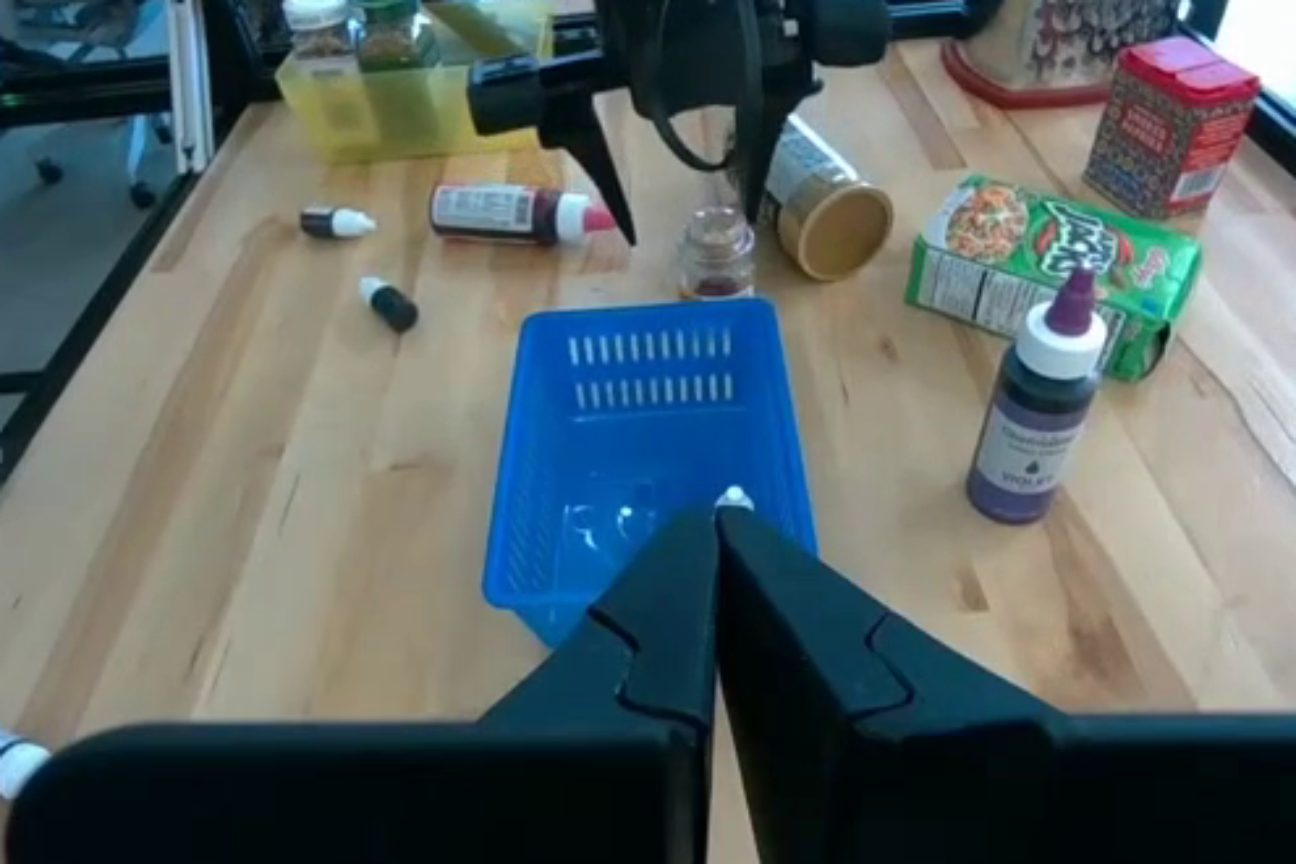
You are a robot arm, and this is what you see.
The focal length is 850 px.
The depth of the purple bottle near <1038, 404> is thirty-one centimetres.
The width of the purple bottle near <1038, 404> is three centimetres.
